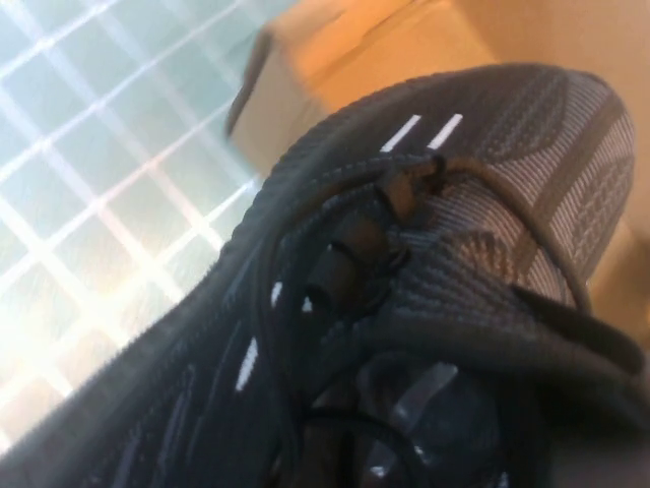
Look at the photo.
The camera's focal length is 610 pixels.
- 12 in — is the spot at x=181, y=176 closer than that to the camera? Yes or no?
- no
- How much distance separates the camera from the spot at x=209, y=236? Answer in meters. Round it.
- About 0.39 m from the camera.
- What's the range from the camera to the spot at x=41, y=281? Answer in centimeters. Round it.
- Its depth is about 36 cm.
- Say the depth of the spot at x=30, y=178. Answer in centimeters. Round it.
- Somewhere near 37 cm.
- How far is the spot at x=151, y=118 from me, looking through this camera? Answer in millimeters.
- 394 mm, roughly.
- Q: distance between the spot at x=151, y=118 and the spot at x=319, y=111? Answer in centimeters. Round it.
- Just about 16 cm.
